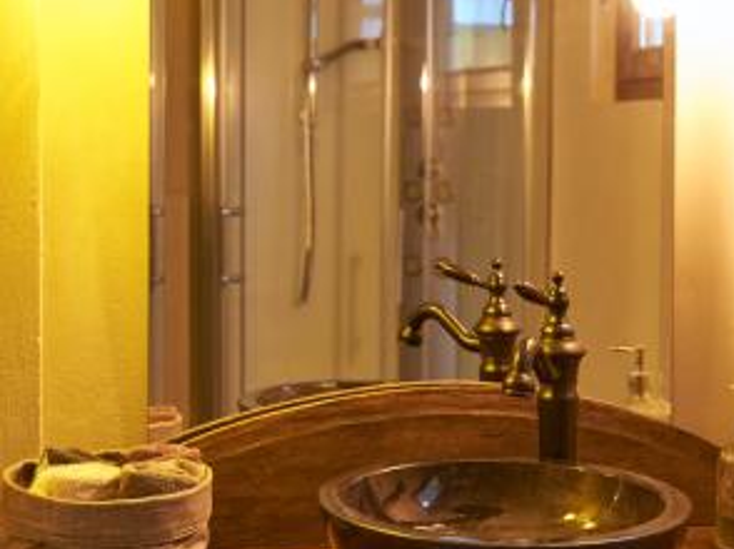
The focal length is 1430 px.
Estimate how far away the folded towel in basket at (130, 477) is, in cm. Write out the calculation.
Opposite edges: (30, 479), (210, 471)
Physical size ~ 20.1 cm
Apparent size = sqrt((210 - 30)**2 + (479 - 471)**2) = 180 px
Distance from the camera = focal length * physical size / apparent size = 1430 * 20.1 / 180 = 159.7 cm
